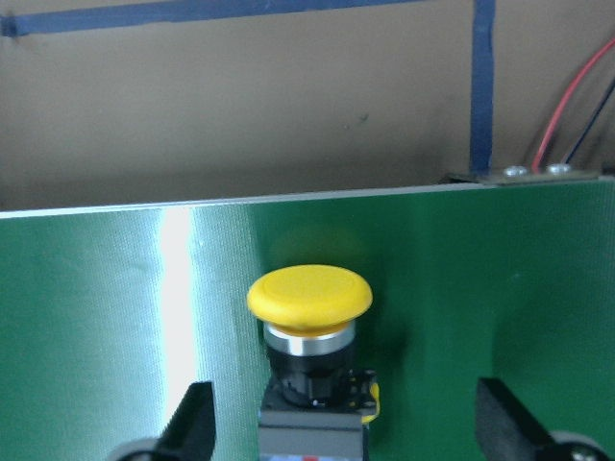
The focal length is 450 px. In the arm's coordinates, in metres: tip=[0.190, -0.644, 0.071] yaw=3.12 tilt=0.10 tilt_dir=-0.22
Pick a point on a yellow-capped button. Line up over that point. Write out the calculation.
Yellow-capped button: pixel (310, 298)
Where the gripper would land: (342, 391)
Gap right in the image: about -0.010 m
Gap up in the image: about 0.038 m
Image right, in the arm's axes = (cos(yaw), sin(yaw)) = (cos(3.12), sin(3.12)) = (-1.000, 0.022)
Image up, in the arm's axes = (-sin(yaw), cos(yaw)) = (-0.022, -1.000)
Move = gap right * image right + gap up * image up = -0.010 * (-1.000, 0.022) + 0.038 * (-0.022, -1.000) = (0.009, -0.038) m
Goal = tip + move = (0.190, -0.644) + (0.009, -0.038) = (0.199, -0.682) m
Distance to move = sqrt(0.009^2 + (-0.038)^2) = 0.039 m
Lined up to begin with (within 0.02 m)? 0.039 >= 0.02, so no
